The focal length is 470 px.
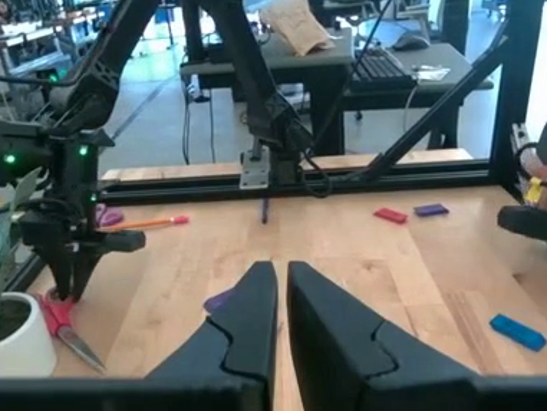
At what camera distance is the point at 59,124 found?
515 mm

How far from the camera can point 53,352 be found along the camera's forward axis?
485 millimetres

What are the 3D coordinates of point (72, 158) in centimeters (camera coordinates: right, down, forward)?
(-23.2, -5.4, 51.8)

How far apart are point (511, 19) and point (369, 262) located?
40.5 centimetres

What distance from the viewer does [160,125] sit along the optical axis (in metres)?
3.937

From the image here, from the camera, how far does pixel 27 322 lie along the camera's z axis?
0.438 metres

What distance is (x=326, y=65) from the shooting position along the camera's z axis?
117.3 cm

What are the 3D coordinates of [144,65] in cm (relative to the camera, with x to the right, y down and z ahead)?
(-159.0, -171.5, 557.6)

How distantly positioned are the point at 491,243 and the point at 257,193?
371 mm

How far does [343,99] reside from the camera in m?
1.176

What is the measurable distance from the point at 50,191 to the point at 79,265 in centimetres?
10.0

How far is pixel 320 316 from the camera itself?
78mm

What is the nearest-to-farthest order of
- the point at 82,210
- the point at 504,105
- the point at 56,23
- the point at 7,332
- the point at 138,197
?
the point at 7,332
the point at 82,210
the point at 504,105
the point at 138,197
the point at 56,23

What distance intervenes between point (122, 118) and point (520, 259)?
404.9 centimetres

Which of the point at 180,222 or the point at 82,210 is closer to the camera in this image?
the point at 82,210

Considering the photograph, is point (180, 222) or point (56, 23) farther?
point (56, 23)

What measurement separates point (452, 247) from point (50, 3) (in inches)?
206.95

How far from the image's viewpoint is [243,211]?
0.775m

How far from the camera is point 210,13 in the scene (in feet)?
2.068

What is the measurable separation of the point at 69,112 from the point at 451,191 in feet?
1.984

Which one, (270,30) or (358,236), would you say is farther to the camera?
(270,30)

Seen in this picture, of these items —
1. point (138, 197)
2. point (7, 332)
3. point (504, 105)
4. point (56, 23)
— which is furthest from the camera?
point (56, 23)

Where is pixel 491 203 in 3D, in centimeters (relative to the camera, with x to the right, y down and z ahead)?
(34.0, -0.3, 75.4)
